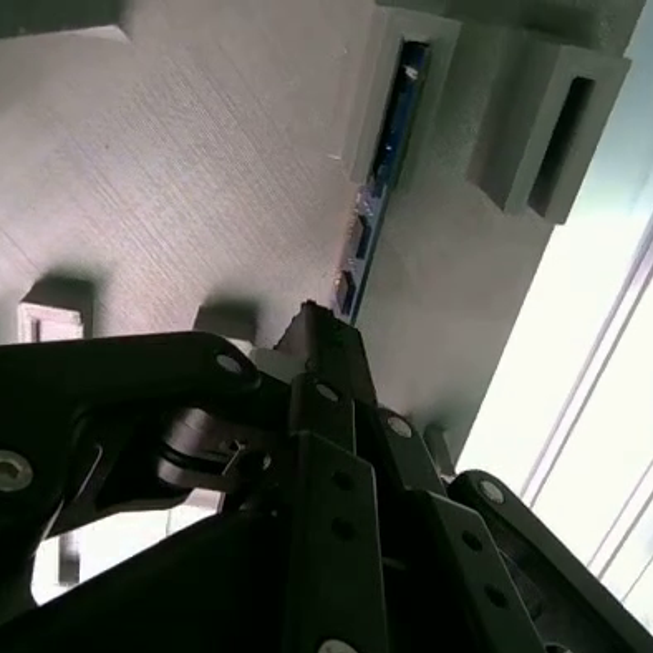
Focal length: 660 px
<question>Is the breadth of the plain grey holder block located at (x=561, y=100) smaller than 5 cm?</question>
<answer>yep</answer>
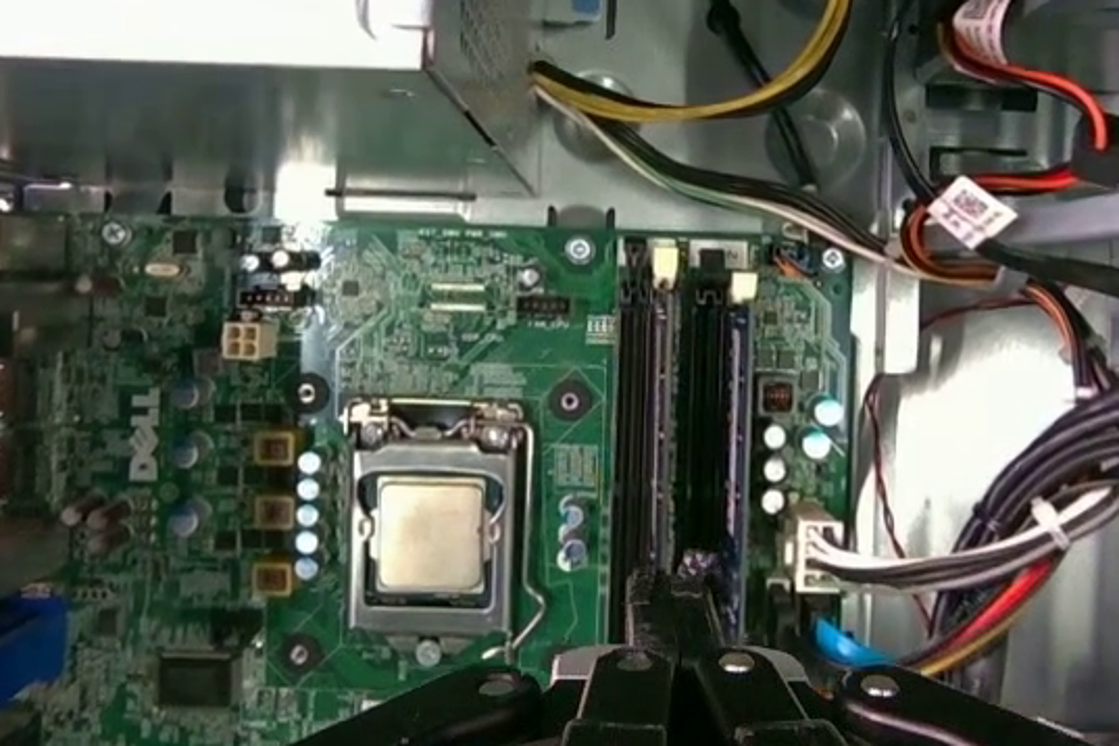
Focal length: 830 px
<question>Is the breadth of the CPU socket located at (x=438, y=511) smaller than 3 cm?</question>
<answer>nope</answer>
